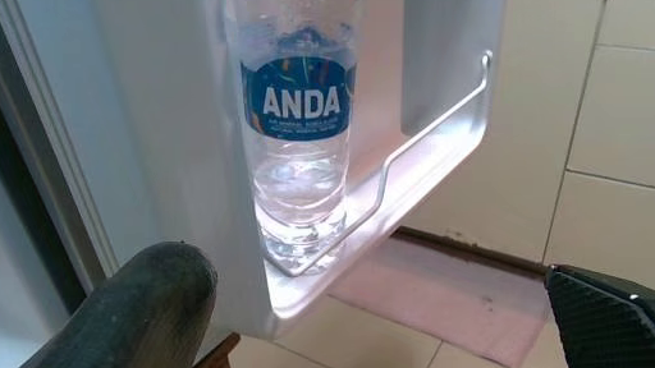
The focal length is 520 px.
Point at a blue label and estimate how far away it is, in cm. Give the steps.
Position in the image: (296, 97)
Opposite edges: (298, 58), (298, 139)
Span in the image = 139 - 58 = 81 px
Actual span ≈ 4.3 cm
Depth = focal length * actual span / span in the image = 520 * 4.3 / 81 = 27.6 cm
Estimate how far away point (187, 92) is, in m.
0.209
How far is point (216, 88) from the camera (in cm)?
20.5
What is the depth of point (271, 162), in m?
0.283
